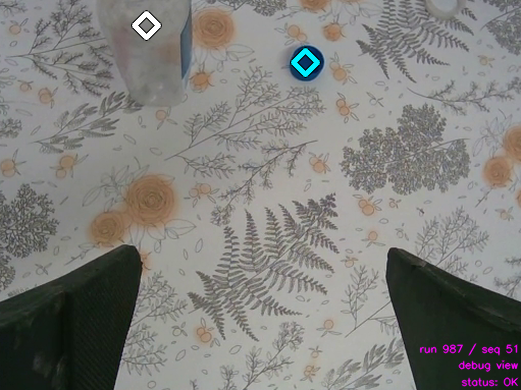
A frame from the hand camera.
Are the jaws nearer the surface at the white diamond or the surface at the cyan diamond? The surface at the white diamond
